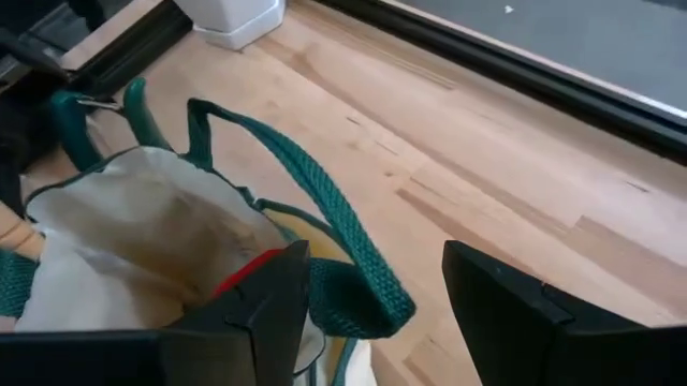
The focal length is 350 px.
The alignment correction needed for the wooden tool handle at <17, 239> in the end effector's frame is 0.16 metres left and 0.02 metres down.
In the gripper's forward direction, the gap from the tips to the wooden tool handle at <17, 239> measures 0.04 metres.
